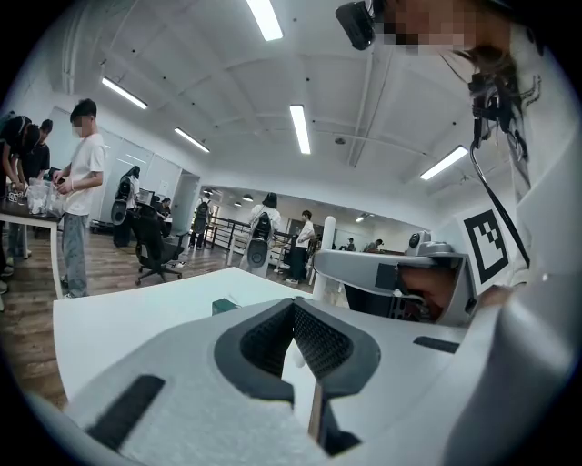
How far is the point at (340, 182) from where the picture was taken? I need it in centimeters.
The camera is 362.0 centimeters from the point at (340, 182).
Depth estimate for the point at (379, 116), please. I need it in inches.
Looks like 66.9 inches.
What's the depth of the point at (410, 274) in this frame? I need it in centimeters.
Roughly 8.8 centimeters.
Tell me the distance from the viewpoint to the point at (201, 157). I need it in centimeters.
Looks like 425.1 centimeters.
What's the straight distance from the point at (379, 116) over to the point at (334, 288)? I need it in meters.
Around 3.865 meters.
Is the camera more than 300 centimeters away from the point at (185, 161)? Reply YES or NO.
YES
